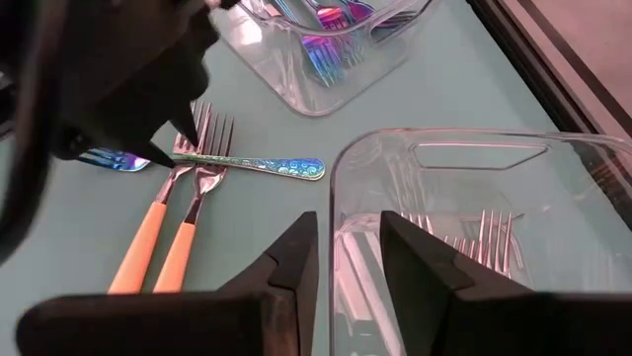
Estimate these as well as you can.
Which is nearer to us in this shot, point x=360, y=44 or point x=437, y=164?
(A) point x=437, y=164
(B) point x=360, y=44
(A)
Camera-to-point x=434, y=245 range?
(A) 7.8 cm
(B) 3.9 cm
(A)
Distance from camera: which is greater, point x=438, y=72 or point x=113, y=60?
(A) point x=438, y=72
(B) point x=113, y=60
(A)
Point x=422, y=27 further away than point x=152, y=76?
(A) No
(B) Yes
(B)
how far apart point x=434, y=245 and point x=360, y=44
(A) 44.6 cm
(B) 28.2 cm
(C) 70.6 cm
(D) 17.8 cm
(B)
